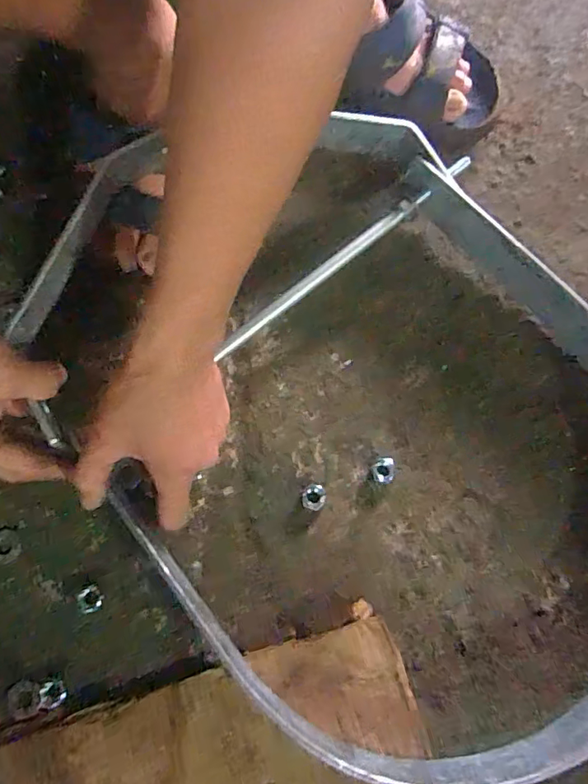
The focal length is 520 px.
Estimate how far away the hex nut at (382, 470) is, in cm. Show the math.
Edge pixels: (382, 457), (382, 484)
Real size ≈ 2.3 cm
Size in pixels = 484 - 457 = 27 px
Distance from the camera = focal length × real size / size in pixels = 520 × 2.3 / 27 = 44.3 cm
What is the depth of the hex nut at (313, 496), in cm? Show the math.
Edge pixels: (314, 483), (314, 512)
Real size ≈ 2.3 cm
Size in pixels = 512 - 483 = 29 px
Distance from the camera = focal length × real size / size in pixels = 520 × 2.3 / 29 = 41.2 cm
